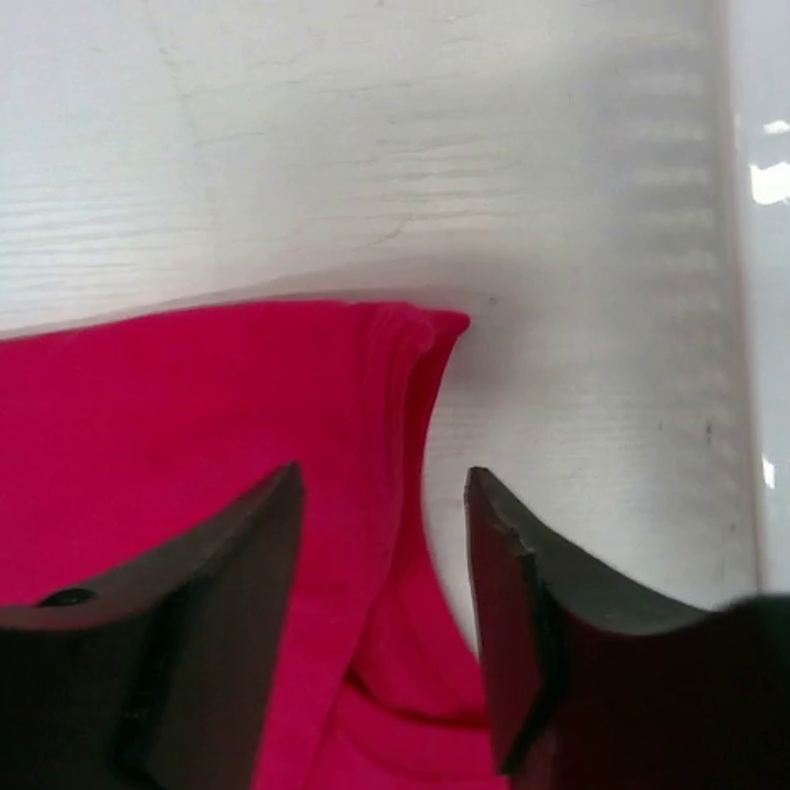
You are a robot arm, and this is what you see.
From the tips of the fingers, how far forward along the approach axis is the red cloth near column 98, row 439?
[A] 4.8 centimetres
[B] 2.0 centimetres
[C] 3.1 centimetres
[A]
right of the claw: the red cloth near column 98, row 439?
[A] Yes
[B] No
[B]
